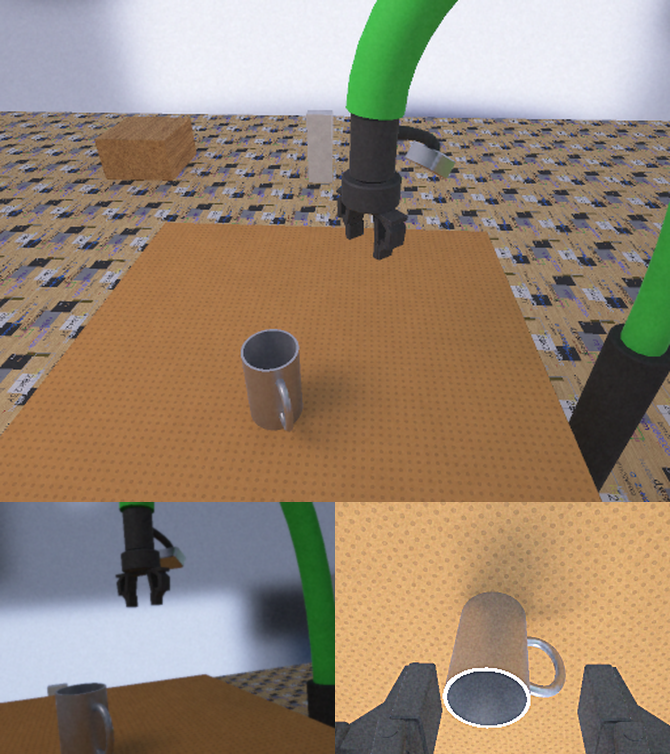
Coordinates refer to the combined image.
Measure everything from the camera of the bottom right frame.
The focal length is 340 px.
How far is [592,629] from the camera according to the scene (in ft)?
1.203

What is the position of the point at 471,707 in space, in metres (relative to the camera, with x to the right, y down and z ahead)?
(-0.027, 0.070, 0.305)

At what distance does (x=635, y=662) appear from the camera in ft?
1.293

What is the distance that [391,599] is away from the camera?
35.0 centimetres

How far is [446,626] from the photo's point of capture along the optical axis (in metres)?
0.369

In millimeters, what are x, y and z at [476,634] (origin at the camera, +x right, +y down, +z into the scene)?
(-22, 5, 288)

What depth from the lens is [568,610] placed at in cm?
35.2

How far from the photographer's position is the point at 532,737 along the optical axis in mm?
482

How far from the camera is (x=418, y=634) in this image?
377mm

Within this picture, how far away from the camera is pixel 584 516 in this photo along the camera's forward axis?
0.291 metres
